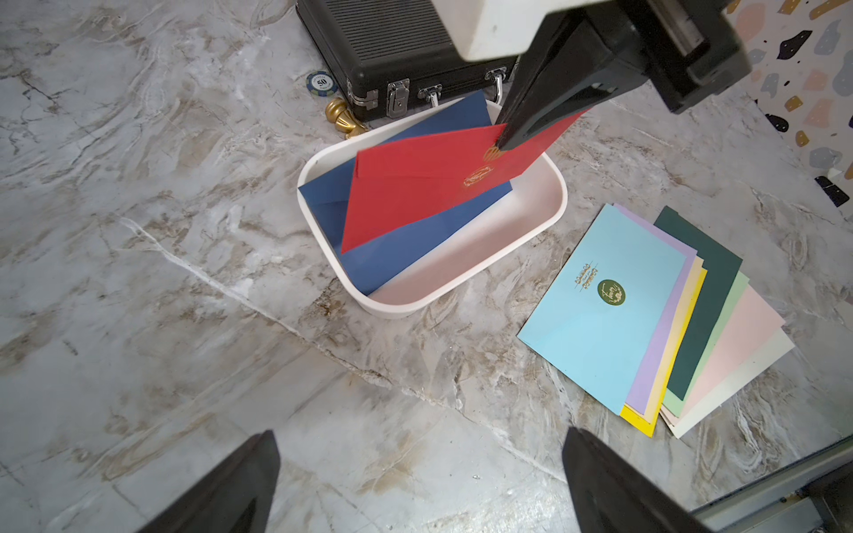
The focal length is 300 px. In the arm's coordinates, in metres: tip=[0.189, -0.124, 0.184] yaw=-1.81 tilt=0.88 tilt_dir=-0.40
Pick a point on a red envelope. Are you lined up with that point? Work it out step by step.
Red envelope: at (415, 197)
Going straight down, the gripper lands at: (381, 425)
Offset right in the picture ~ 0.009 m
Offset up in the picture ~ 0.137 m
Picture right, in the arm's axes = (cos(yaw), sin(yaw)) = (cos(-1.81), sin(-1.81)) = (-0.237, -0.972)
Picture up, in the arm's axes = (-sin(yaw), cos(yaw)) = (0.972, -0.237)
Move = offset right * picture right + offset up * picture up = 0.009 * (-0.237, -0.972) + 0.137 * (0.972, -0.237) = (0.131, -0.041) m
New position = tip + move = (0.189, -0.124) + (0.131, -0.041) = (0.320, -0.165) m
Distance to move = sqrt(0.131**2 + (-0.041)**2) = 0.137 m
Lined up (within 0.02 m)? 0.137 >= 0.02, so no
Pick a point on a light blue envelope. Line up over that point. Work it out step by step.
Light blue envelope: at (599, 324)
Going straight down, the gripper lands at: (381, 425)
Offset right in the picture ~ 0.230 m
Offset up in the picture ~ 0.090 m
Picture right, in the arm's axes = (cos(yaw), sin(yaw)) = (cos(-1.81), sin(-1.81)) = (-0.237, -0.972)
Picture up, in the arm's axes = (-sin(yaw), cos(yaw)) = (0.972, -0.237)
Move = offset right * picture right + offset up * picture up = 0.230 * (-0.237, -0.972) + 0.090 * (0.972, -0.237) = (0.033, -0.245) m
New position = tip + move = (0.189, -0.124) + (0.033, -0.245) = (0.222, -0.369) m
Distance to move = sqrt(0.033**2 + (-0.245)**2) = 0.247 m
Lined up before moving (within 0.02 m)? 0.247 >= 0.02, so no
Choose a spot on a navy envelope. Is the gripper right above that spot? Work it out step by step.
Navy envelope: at (397, 263)
Going straight down, the gripper lands at: (381, 425)
Offset right in the picture ~ 0.009 m
Offset up in the picture ~ 0.138 m
Picture right, in the arm's axes = (cos(yaw), sin(yaw)) = (cos(-1.81), sin(-1.81)) = (-0.237, -0.972)
Picture up, in the arm's axes = (-sin(yaw), cos(yaw)) = (0.972, -0.237)
Move = offset right * picture right + offset up * picture up = 0.009 * (-0.237, -0.972) + 0.138 * (0.972, -0.237) = (0.132, -0.041) m
New position = tip + move = (0.189, -0.124) + (0.132, -0.041) = (0.321, -0.165) m
Distance to move = sqrt(0.132**2 + (-0.041)**2) = 0.138 m
Lined up (within 0.02 m)? 0.138 >= 0.02, so no
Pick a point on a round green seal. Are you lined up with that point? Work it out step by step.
Round green seal: at (611, 292)
Going straight down, the gripper lands at: (381, 425)
Offset right in the picture ~ 0.253 m
Offset up in the picture ~ 0.126 m
Picture right, in the arm's axes = (cos(yaw), sin(yaw)) = (cos(-1.81), sin(-1.81)) = (-0.237, -0.972)
Picture up, in the arm's axes = (-sin(yaw), cos(yaw)) = (0.972, -0.237)
Move = offset right * picture right + offset up * picture up = 0.253 * (-0.237, -0.972) + 0.126 * (0.972, -0.237) = (0.063, -0.276) m
New position = tip + move = (0.189, -0.124) + (0.063, -0.276) = (0.252, -0.400) m
Distance to move = sqrt(0.063**2 + (-0.276)**2) = 0.283 m
Lined up (within 0.02 m)? 0.283 >= 0.02, so no
